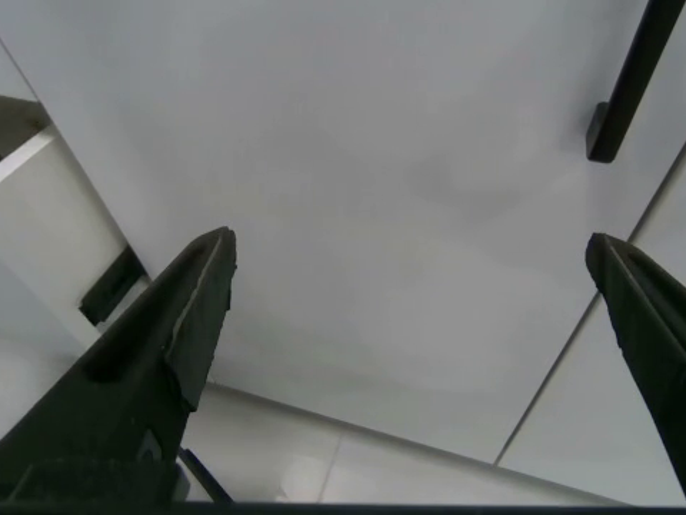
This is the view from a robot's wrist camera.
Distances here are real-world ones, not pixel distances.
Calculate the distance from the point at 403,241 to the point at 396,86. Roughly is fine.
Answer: It comes to 12 cm.
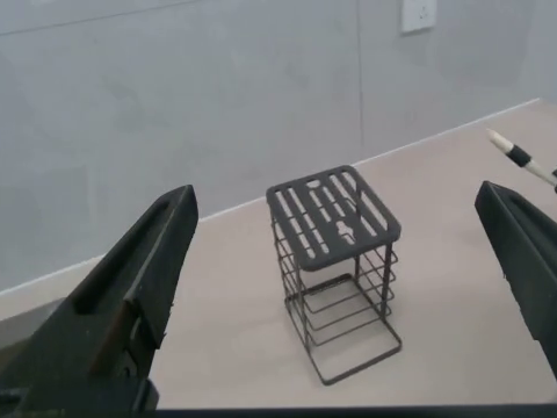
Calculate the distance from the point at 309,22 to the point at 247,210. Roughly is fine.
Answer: It comes to 37 cm.
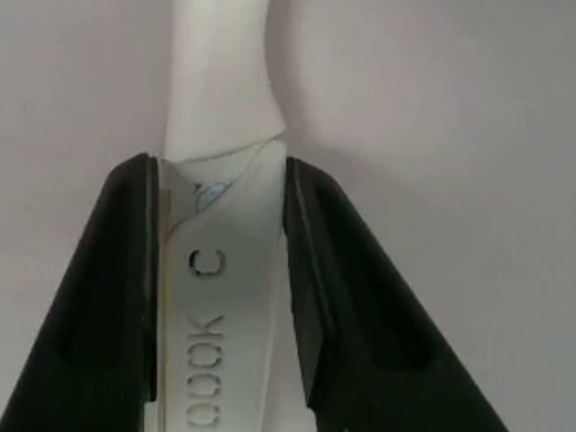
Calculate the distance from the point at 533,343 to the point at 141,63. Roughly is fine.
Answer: It comes to 12 cm.
